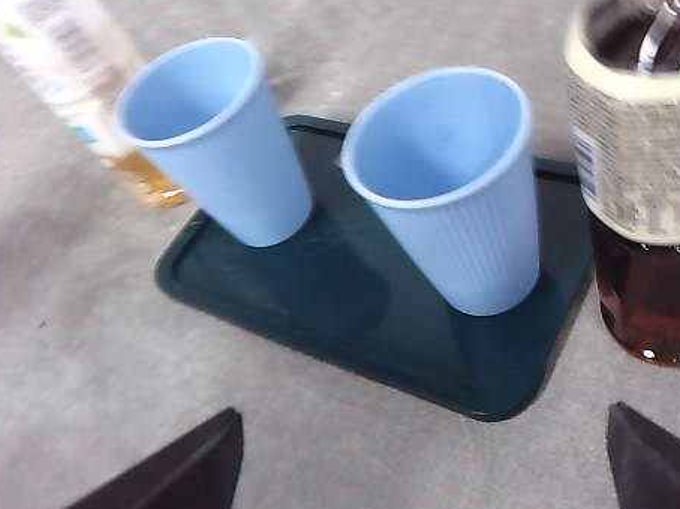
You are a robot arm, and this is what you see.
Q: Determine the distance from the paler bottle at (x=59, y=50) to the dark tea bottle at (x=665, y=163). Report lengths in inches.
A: distance from the paler bottle at (x=59, y=50) to the dark tea bottle at (x=665, y=163) is roughly 12.9 inches
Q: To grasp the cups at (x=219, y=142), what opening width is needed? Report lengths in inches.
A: The cups at (x=219, y=142) is approximately 2.7 inches in width.
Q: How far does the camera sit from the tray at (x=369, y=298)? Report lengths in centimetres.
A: The tray at (x=369, y=298) appears at a camera distance of 37.8 centimetres.
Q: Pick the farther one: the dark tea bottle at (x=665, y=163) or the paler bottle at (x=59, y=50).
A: Ranking the dark tea bottle at (x=665, y=163) and the paler bottle at (x=59, y=50) by depth, the farther comes out as the paler bottle.
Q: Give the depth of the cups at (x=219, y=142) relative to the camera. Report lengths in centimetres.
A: Measured from the camera, the cups at (x=219, y=142) is 34.3 centimetres away.
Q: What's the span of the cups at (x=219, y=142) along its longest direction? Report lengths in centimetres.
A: Judging from the image, the cups at (x=219, y=142) is about 11.9 centimetres long.
